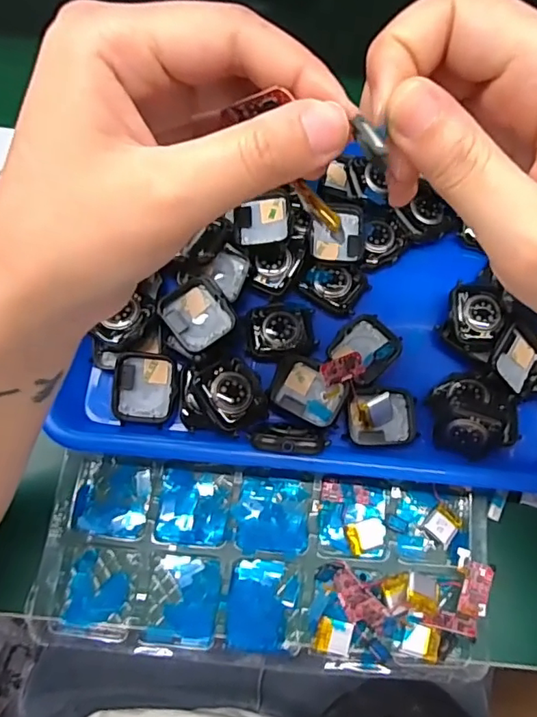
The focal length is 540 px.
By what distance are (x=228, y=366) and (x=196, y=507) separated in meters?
0.090

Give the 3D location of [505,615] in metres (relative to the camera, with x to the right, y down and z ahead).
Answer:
(0.146, 0.158, 0.314)

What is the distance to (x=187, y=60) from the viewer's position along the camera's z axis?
14.4 centimetres

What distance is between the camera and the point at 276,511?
33.1cm

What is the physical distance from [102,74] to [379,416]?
0.246 metres

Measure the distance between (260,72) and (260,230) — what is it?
20.4cm

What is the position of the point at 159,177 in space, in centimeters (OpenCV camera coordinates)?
(-2.7, -4.5, 13.8)

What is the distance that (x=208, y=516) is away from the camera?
0.331m

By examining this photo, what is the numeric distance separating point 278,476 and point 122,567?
10.8cm

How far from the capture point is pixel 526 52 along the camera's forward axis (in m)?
0.135

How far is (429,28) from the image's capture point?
14.1 centimetres

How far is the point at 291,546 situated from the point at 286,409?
0.084 m

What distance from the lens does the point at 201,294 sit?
338 mm

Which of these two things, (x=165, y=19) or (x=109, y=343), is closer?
(x=165, y=19)

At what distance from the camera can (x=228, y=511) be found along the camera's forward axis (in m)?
0.332

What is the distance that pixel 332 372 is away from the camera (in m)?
0.320

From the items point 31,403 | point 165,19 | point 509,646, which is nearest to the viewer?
point 165,19

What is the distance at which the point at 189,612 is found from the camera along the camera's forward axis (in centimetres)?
31.7

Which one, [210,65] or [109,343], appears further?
[109,343]

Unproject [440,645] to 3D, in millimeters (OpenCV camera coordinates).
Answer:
(101, 168, 301)

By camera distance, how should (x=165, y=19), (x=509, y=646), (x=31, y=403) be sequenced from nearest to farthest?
(x=165, y=19)
(x=31, y=403)
(x=509, y=646)

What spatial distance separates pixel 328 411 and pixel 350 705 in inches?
9.88

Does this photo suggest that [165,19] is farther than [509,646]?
No
